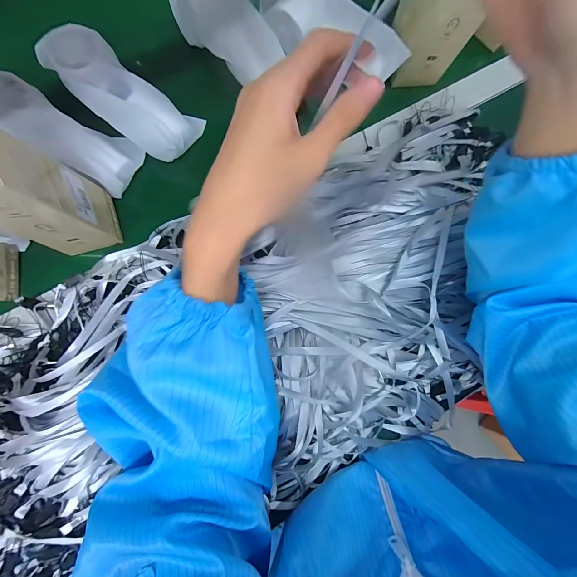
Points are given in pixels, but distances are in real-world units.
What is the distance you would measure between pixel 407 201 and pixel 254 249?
177 mm

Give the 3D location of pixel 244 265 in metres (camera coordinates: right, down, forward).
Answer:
(-0.042, -0.022, 0.286)

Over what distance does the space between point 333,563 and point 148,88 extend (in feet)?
1.647

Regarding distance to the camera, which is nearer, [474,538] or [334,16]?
[474,538]

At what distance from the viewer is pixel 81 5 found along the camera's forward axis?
0.495 m

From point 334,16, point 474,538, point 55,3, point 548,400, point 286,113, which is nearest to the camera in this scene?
point 286,113

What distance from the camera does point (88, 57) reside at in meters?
0.327

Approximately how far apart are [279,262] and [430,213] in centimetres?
17.4

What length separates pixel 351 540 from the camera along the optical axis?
0.254 m

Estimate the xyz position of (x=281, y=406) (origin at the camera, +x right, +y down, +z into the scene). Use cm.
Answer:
(-0.7, 11.2, 28.5)

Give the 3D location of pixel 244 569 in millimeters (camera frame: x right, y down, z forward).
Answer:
(-31, 195, 210)

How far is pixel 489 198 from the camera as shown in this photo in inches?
8.59

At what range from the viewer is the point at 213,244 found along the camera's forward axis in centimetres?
17.9

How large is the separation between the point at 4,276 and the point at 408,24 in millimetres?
532

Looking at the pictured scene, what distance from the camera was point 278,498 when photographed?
12.13 inches

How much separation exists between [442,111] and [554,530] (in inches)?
17.03

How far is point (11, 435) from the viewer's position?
25.5 centimetres

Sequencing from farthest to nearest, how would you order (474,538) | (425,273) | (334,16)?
(334,16) → (425,273) → (474,538)

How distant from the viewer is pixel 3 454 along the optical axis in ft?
0.837

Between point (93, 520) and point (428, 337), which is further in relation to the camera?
point (428, 337)

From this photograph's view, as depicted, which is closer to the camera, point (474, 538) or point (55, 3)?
point (474, 538)

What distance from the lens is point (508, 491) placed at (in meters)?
0.254

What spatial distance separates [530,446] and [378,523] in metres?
0.149
